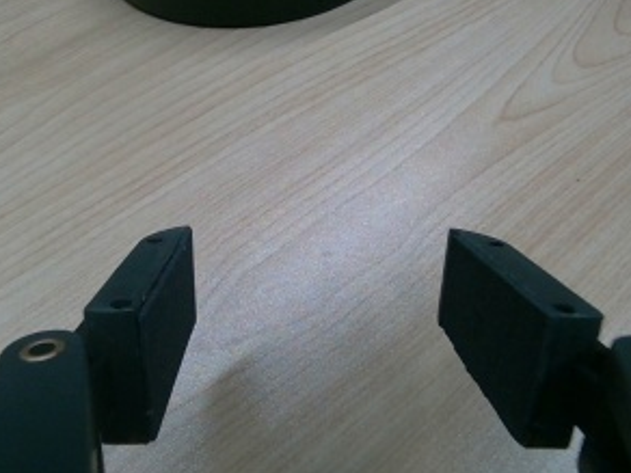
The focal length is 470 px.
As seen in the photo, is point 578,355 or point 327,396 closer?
point 578,355

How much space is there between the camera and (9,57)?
192 mm

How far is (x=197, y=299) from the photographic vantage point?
0.425ft

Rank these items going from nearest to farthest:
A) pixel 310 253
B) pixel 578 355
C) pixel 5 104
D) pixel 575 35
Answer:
1. pixel 578 355
2. pixel 310 253
3. pixel 5 104
4. pixel 575 35

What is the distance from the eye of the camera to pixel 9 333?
4.82 inches

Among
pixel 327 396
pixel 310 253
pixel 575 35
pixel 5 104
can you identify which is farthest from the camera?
pixel 575 35

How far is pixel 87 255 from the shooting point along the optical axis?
0.137 m

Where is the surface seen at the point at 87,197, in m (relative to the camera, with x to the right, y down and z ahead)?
(-0.076, -0.013, 0.149)

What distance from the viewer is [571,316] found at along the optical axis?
69 mm

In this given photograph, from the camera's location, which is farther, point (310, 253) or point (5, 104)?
point (5, 104)

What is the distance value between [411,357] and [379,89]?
10.4 cm

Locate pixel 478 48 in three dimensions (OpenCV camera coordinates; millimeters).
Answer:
(65, -76, 194)

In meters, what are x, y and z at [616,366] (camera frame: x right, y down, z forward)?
(0.040, 0.017, 0.066)

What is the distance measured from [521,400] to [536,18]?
0.186m

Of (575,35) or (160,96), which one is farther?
(575,35)

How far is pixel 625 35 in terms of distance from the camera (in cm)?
19.9

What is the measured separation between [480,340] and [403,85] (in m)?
0.120

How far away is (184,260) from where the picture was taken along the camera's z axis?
0.091m

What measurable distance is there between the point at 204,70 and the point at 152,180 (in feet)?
0.196

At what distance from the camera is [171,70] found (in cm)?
18.7

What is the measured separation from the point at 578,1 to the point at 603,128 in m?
0.081

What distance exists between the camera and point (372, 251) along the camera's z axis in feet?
0.457

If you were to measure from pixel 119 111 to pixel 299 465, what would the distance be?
0.139m
